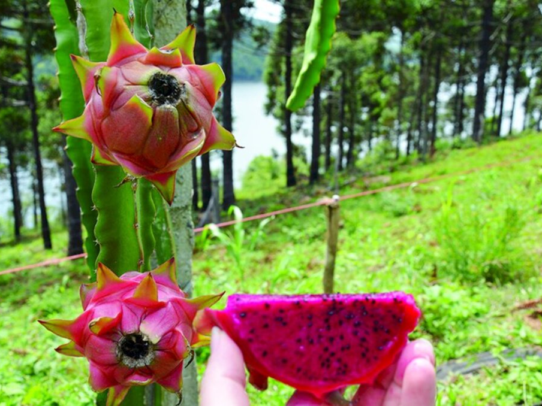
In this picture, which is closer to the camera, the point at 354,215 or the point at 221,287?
the point at 221,287

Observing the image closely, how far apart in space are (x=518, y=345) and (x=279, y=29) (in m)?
13.6

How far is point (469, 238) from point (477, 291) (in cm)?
48

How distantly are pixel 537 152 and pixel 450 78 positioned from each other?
45.7 feet

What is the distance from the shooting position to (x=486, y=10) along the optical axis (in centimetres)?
1510

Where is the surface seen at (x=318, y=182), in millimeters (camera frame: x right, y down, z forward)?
(1378, -604, 13687)

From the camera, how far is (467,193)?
6.20m

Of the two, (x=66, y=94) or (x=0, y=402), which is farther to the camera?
(x=0, y=402)

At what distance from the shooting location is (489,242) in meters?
3.35

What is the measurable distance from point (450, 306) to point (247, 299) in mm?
2319

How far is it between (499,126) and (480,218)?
1986cm

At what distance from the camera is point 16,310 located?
5.31 meters

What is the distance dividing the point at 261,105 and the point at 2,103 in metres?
11.2

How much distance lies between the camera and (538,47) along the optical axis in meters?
21.0

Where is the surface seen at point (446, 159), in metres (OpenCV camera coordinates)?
(4.88, -1.21, 12.95)

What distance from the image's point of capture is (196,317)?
2.28 feet

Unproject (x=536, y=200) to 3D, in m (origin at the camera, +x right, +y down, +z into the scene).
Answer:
(1.87, -0.01, 3.26)

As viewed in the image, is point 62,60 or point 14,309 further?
point 14,309

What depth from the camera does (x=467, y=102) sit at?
31.4m

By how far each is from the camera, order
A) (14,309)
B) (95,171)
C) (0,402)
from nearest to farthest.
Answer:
(95,171) < (0,402) < (14,309)

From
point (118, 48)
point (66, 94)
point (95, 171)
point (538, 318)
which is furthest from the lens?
point (538, 318)

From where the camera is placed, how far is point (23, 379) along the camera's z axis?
244 centimetres

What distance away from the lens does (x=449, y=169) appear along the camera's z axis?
10.2m
